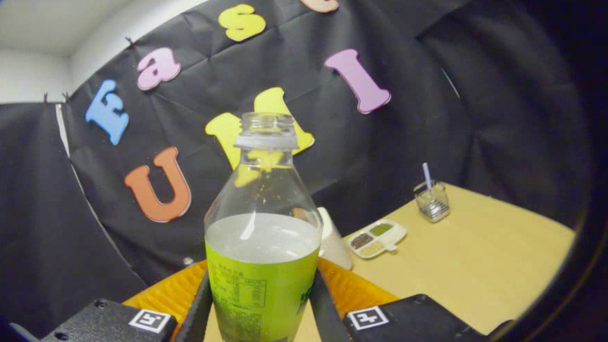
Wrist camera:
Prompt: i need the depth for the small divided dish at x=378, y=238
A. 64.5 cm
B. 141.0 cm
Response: A

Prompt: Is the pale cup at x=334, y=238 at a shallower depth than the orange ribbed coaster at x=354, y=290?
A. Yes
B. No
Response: B

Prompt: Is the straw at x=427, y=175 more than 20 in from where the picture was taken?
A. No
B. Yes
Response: B

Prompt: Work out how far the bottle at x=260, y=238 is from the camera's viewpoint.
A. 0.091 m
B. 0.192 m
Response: A

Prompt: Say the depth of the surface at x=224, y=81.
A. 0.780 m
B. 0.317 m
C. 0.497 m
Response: A

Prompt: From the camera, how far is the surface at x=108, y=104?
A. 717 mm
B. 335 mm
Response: A

